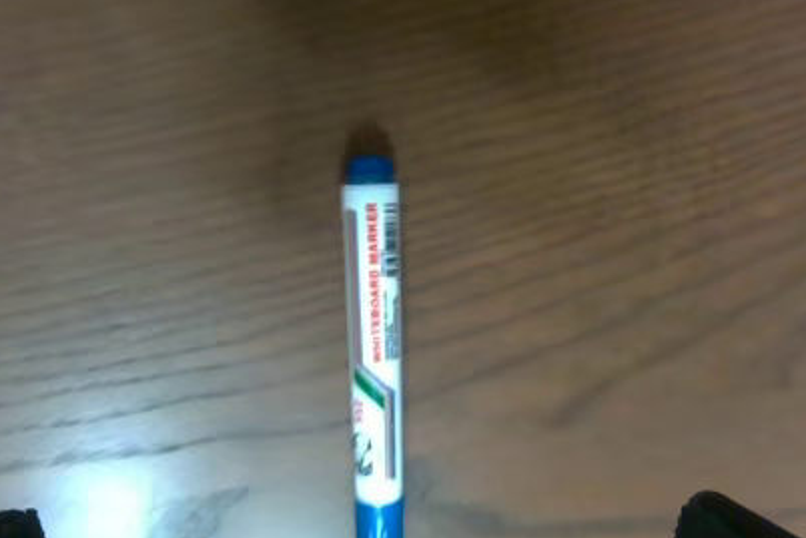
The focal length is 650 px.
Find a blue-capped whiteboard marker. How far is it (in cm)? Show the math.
Position in the image: (369, 193)
Endpoints: (351, 371), (401, 370)
Size in pixels = √((401 − 351)² + (371 − 370)²) = 50 px
Real size ≈ 1.4 cm
Distance = focal length × real size ÷ size in pixels = 650 × 1.4 ÷ 50 = 18.2 cm
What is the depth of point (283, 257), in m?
0.194
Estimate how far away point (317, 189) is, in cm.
19.2
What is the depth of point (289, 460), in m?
0.206
